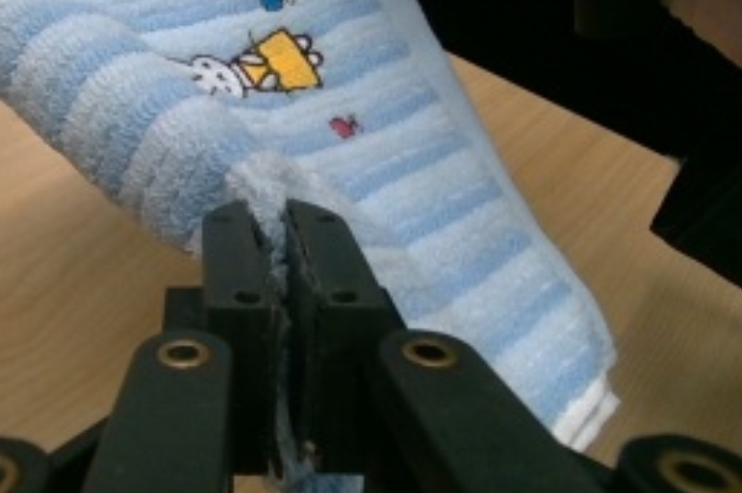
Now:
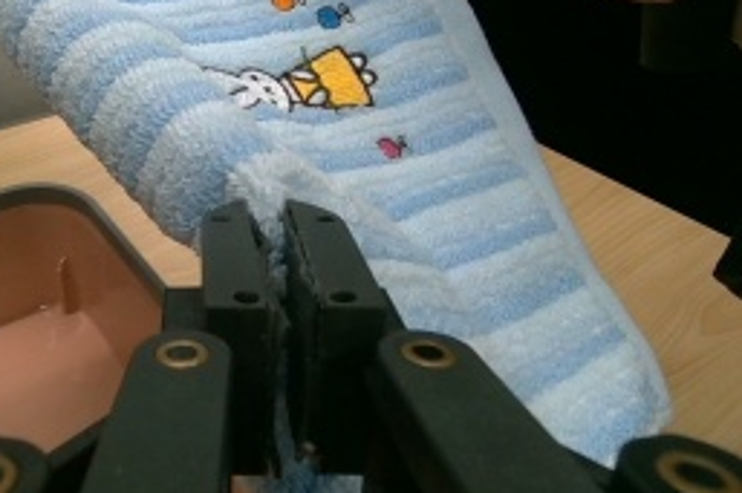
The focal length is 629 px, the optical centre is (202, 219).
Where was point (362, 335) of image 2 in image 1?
on the gripper
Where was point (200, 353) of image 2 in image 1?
on the gripper
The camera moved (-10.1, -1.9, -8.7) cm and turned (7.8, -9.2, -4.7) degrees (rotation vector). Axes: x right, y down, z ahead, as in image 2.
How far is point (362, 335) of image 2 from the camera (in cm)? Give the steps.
Match in image 1: it moves with the camera, so can't triangulate
Depth by eye ≈ 7.8 cm
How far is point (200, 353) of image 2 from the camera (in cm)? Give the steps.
Match in image 1: it moves with the camera, so can't triangulate
Depth by eye ≈ 7.0 cm
